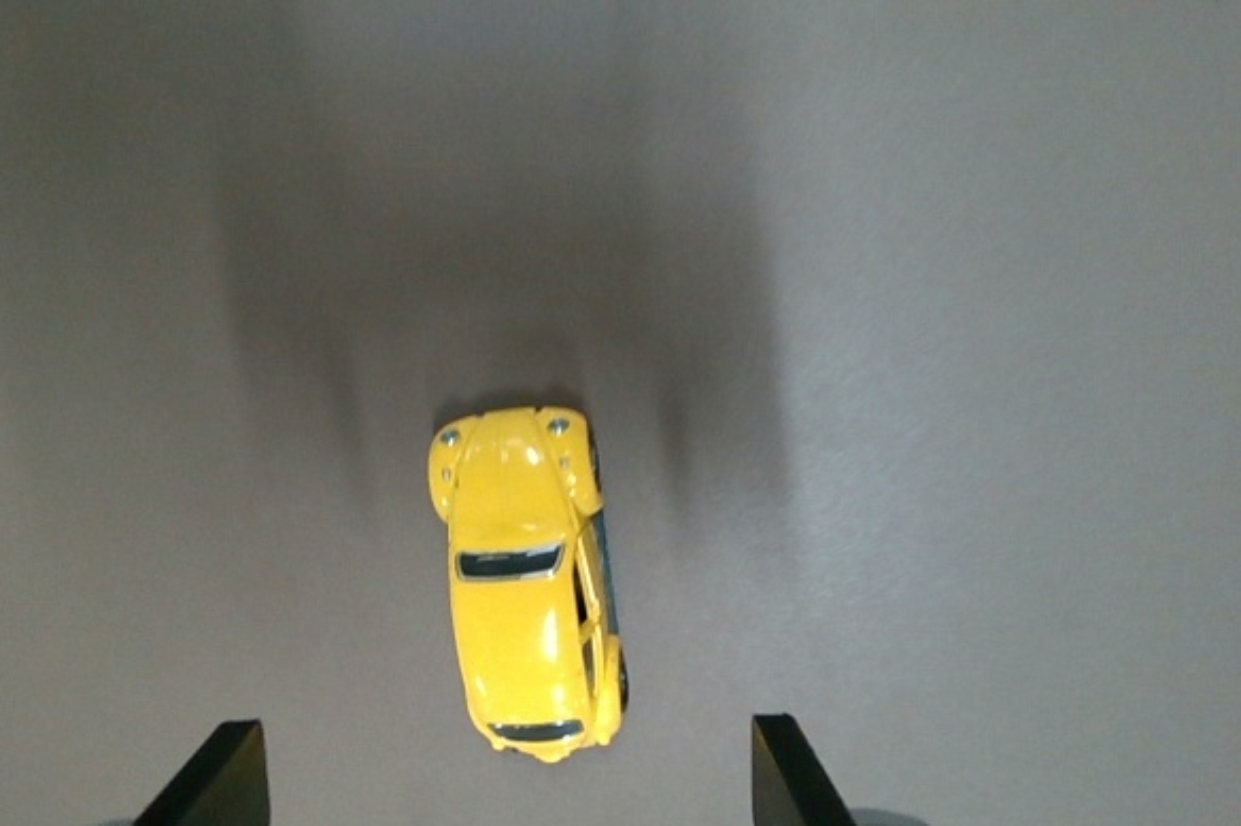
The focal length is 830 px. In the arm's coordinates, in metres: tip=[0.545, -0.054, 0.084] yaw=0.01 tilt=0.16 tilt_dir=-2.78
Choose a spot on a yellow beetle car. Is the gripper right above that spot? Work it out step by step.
Yellow beetle car: pixel (515, 493)
Spot straight below the gripper: (545, 642)
Offset right in the picture ≈ -0.008 m
Offset up in the picture ≈ 0.036 m
Picture right, in the arm's axes = (cos(yaw), sin(yaw)) = (cos(0.01), sin(0.01)) = (1.000, 0.010)
Picture up, in the arm's axes = (-sin(yaw), cos(yaw)) = (-0.010, 1.000)
Move = offset right * picture right + offset up * picture up = -0.008 * (1.000, 0.010) + 0.036 * (-0.010, 1.000) = (-0.008, 0.036) m
New position = tip + move = (0.545, -0.054) + (-0.008, 0.036) = (0.537, -0.018) m
Distance to move = sqrt((-0.008)^2 + 0.036^2) = 0.037 m
Lined up (within 0.02 m)? 0.037 >= 0.02, so no
